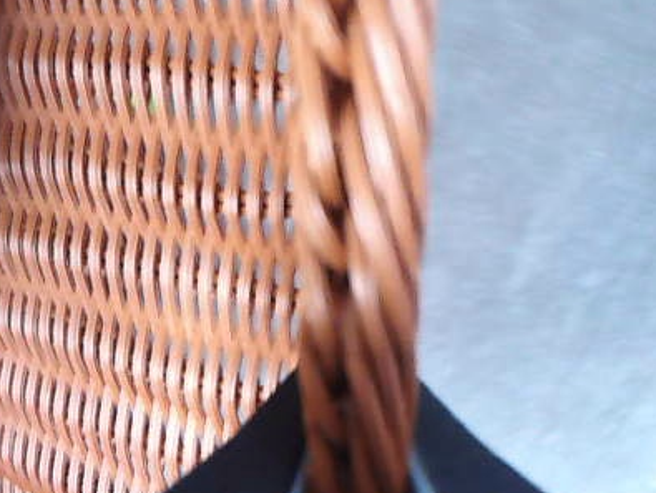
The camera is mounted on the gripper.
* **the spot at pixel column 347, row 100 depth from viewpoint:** 0.086 m
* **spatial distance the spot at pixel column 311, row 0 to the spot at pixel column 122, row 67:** 0.113 m
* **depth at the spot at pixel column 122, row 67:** 0.184 m
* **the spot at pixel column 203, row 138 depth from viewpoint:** 0.175 m
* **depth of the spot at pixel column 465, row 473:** 0.089 m
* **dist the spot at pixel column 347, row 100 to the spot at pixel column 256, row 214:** 0.087 m
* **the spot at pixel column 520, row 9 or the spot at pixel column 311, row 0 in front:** the spot at pixel column 311, row 0
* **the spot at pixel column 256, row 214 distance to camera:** 0.170 m
